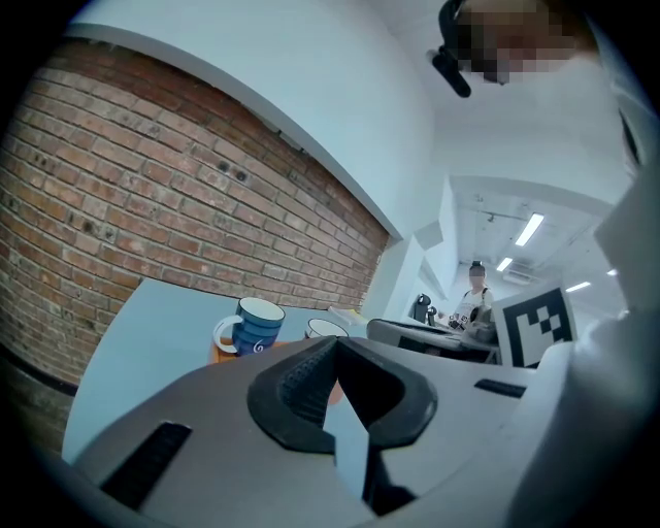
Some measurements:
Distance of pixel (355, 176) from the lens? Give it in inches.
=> 25.1 in
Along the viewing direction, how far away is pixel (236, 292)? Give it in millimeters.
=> 548 mm
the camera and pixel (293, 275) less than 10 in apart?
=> No
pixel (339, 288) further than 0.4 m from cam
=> Yes
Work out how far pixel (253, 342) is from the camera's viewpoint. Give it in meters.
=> 0.193 m
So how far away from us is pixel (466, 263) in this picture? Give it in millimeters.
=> 4226 mm
